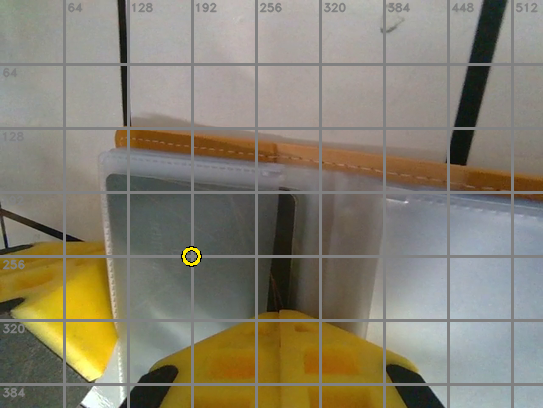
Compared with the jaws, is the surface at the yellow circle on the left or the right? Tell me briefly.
That's left.

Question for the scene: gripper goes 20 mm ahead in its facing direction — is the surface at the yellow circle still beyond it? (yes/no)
No.

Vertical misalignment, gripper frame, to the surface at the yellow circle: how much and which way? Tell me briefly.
You need 19 mm up.

